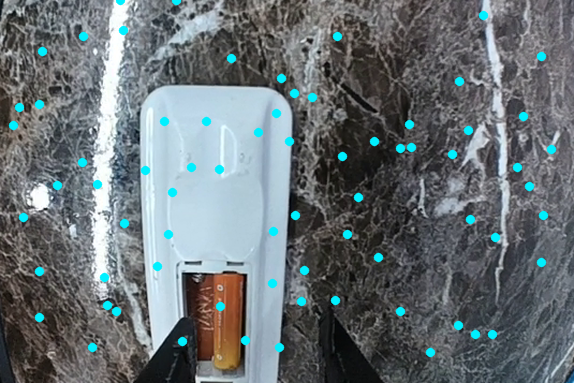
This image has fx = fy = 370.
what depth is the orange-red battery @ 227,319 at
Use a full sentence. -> Looking through the camera, the orange-red battery @ 227,319 is about 11.8 cm away.
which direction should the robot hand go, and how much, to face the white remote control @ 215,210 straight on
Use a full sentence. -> Aiming the tool tip at the white remote control @ 215,210 without moving forward requires 1.3 cm to the left and 2.1 cm up.
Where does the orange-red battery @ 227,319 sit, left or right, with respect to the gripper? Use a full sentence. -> For alignment with the orange-red battery @ 227,319, the direction of travel is left.
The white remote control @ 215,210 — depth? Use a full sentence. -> Judging by eye, the white remote control @ 215,210 is 11.1 cm from the camera.
